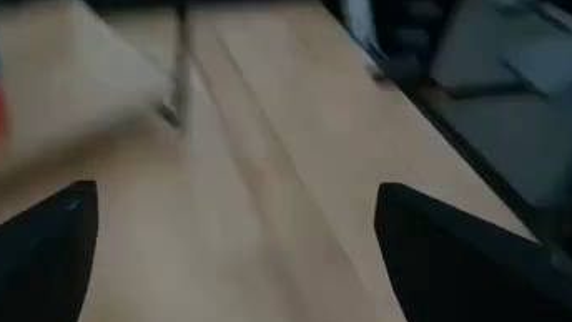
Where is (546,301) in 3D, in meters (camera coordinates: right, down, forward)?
(0.030, 0.016, 0.071)

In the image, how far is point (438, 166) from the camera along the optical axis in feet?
1.65

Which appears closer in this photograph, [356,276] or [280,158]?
[356,276]

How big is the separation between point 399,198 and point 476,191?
1.331ft

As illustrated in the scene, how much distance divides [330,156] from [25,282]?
427mm

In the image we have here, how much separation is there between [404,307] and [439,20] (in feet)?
2.54

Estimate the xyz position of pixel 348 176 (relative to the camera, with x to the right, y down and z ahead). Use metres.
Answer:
(0.050, 0.012, 0.473)

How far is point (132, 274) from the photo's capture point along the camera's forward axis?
0.36m

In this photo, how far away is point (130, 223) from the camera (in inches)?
15.62

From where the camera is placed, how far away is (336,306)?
14.91 inches

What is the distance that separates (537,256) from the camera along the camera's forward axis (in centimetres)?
8.2

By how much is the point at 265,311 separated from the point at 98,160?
0.617 ft

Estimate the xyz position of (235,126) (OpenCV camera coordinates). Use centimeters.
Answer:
(-4.8, -3.2, 49.8)

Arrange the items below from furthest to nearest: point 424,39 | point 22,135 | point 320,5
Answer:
point 424,39
point 320,5
point 22,135

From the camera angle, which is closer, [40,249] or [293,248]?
[40,249]

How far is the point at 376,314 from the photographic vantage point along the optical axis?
37.9cm

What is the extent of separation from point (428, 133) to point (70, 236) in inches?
18.97

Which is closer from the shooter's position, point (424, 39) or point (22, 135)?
point (22, 135)

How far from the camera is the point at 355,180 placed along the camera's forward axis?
471 mm

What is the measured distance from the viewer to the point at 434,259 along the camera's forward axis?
9.2 centimetres

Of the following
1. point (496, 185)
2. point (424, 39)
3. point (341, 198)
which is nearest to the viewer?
point (341, 198)

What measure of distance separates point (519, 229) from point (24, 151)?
0.39 meters

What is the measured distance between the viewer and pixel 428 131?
0.54 metres
